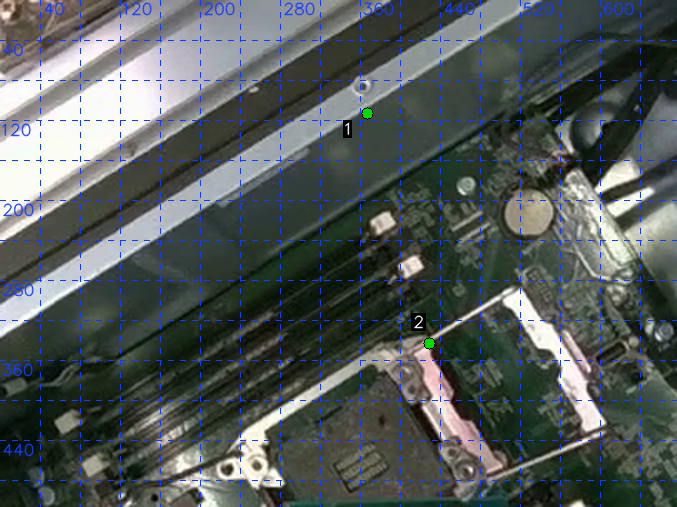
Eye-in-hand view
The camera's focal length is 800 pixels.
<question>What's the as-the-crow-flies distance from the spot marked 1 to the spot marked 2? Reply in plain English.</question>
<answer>~15.3cm</answer>
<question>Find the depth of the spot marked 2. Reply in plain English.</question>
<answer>Close to 32.3cm.</answer>
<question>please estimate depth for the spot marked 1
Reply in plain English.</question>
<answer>It's 19.0cm away.</answer>
